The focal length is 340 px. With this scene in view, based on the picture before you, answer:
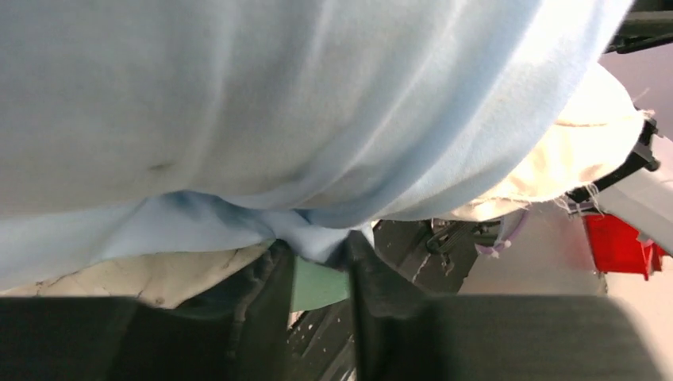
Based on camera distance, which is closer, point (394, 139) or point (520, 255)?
point (394, 139)

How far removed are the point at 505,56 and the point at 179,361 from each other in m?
0.091

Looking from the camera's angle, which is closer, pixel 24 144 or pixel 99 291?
pixel 24 144

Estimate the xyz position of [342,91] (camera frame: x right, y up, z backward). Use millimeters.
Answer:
(1, 24, -81)

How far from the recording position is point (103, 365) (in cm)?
3.0

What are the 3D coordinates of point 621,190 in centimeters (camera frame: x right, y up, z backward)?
(21.9, 0.3, -26.4)

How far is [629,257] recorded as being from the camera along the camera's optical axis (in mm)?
672

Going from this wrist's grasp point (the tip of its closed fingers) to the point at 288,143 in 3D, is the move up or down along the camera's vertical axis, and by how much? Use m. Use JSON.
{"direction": "up", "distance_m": 0.032}

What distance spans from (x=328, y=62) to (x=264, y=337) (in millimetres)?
64

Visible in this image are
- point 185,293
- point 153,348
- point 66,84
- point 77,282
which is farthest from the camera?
point 185,293

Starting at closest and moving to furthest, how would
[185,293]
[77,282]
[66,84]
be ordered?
[66,84] < [77,282] < [185,293]

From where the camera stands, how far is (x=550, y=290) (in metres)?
0.528

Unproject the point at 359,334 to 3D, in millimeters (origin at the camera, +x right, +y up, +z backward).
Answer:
(5, -32, -77)

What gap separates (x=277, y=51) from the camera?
0.071 meters

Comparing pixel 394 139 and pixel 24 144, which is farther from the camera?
pixel 394 139

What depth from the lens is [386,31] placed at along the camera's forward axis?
0.076 m

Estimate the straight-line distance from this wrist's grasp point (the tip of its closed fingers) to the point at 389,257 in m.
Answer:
0.150

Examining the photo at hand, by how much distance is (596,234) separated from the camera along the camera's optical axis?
68.3 cm

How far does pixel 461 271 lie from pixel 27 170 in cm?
35.3

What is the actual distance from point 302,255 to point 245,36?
0.085m

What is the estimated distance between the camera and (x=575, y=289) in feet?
2.015

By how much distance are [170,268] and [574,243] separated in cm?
68.5

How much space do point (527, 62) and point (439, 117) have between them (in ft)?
0.090

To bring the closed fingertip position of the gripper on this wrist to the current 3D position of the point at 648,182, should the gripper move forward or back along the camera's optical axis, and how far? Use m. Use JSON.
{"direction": "forward", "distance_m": 0.102}

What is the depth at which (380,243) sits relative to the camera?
0.923 feet

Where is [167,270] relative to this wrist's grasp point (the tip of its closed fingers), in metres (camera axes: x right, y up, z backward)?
(-0.081, -0.020, -0.025)

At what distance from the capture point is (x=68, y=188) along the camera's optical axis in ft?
0.255
